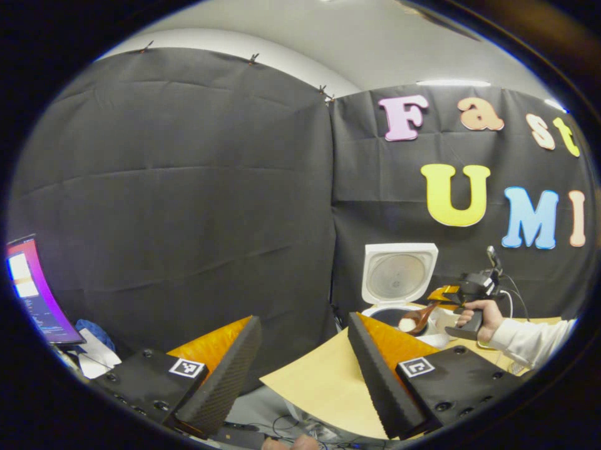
Pixel (364, 215) appears at a camera distance of 1.13 m.
The z-distance from the camera to pixel (414, 274) is 0.63 m.
Measured from the camera, pixel (299, 314) sits behind pixel (139, 265) by 0.54 m.
The distance from the camera to pixel (317, 316) is 1.17 m.
Ranking pixel (154, 245) and pixel (204, 170) by depth, the farther comes out as pixel (204, 170).
